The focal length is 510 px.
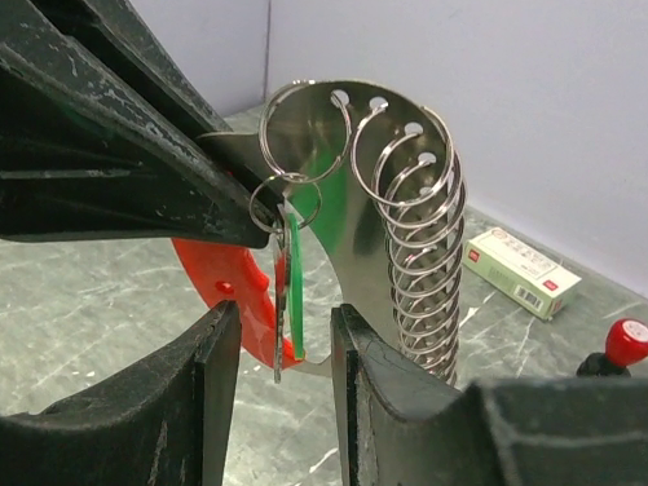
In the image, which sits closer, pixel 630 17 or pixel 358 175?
pixel 358 175

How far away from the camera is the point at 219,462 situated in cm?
12.2

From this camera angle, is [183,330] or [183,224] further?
[183,330]

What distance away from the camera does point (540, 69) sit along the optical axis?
588 mm

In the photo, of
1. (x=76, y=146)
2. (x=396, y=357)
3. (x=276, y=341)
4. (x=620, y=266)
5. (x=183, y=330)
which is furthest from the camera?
(x=620, y=266)

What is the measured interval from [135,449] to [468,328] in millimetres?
494

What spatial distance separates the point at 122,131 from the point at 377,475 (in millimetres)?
90

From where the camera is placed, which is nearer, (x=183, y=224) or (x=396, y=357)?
(x=396, y=357)

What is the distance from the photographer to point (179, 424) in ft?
0.28

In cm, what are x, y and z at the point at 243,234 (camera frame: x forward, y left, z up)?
(14.1, 2.2, 0.2)

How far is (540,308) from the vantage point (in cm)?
53.4

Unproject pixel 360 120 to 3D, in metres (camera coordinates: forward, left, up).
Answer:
(0.112, -0.008, 0.027)

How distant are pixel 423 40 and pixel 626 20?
0.23 meters

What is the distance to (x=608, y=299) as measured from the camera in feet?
1.91

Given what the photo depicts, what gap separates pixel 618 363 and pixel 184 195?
45.2 centimetres

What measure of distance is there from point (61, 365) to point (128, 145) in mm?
388

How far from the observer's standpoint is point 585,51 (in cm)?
55.0

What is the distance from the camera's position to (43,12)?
0.12 metres

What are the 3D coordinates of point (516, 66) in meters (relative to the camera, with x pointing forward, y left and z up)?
(0.605, -0.225, 0.207)

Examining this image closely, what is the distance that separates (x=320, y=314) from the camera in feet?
1.69

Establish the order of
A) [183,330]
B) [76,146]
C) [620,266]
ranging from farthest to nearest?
[620,266] → [183,330] → [76,146]

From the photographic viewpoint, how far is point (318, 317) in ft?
1.68

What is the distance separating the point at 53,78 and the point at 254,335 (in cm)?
11.3
